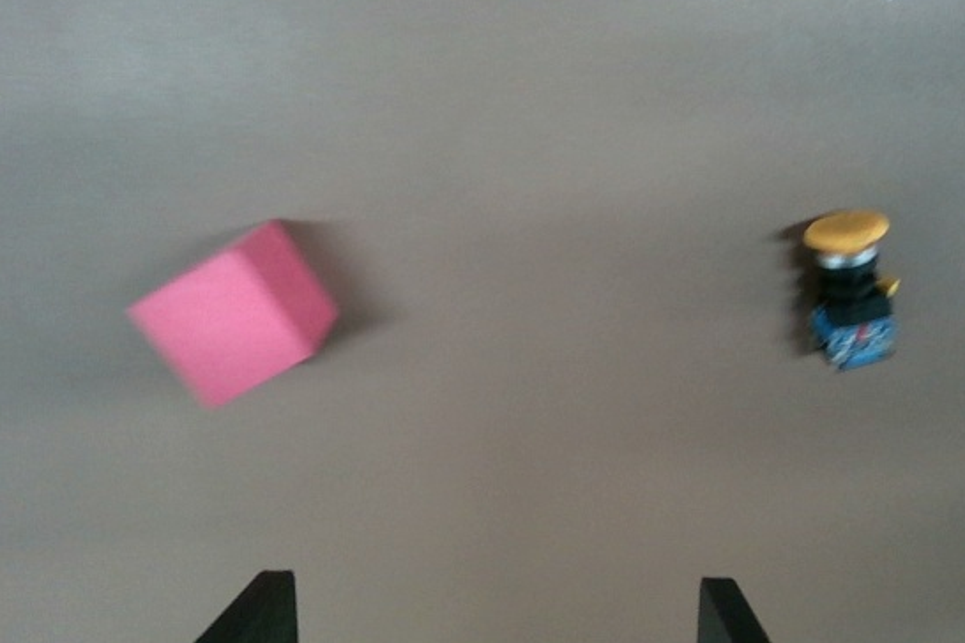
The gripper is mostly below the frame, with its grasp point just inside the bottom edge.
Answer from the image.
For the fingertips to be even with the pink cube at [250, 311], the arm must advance 15.1 centimetres.
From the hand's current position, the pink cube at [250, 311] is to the left.
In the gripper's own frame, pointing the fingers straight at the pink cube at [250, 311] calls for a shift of 12.1 centimetres left and 6.9 centimetres up.
